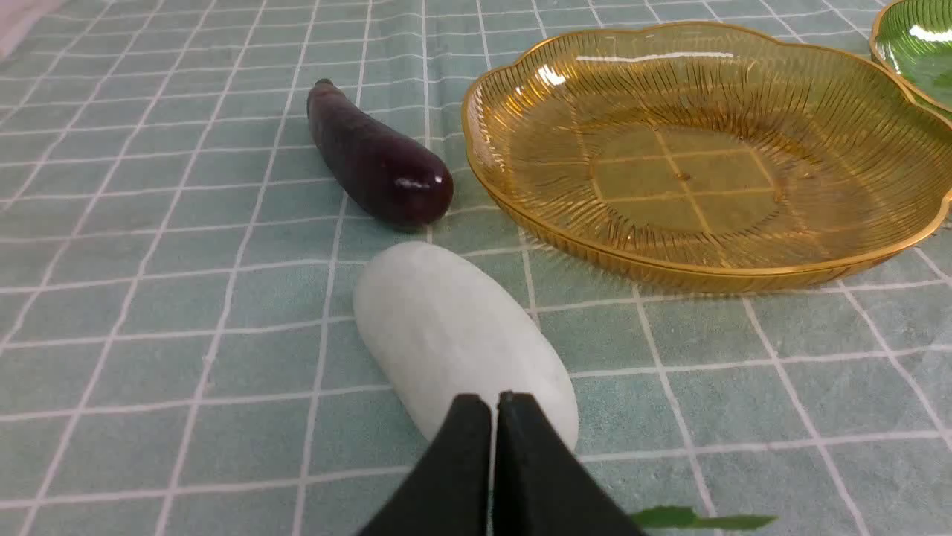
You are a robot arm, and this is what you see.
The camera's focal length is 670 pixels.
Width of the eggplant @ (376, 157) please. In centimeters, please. 4.0 cm
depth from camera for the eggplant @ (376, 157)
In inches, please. 12.9 in
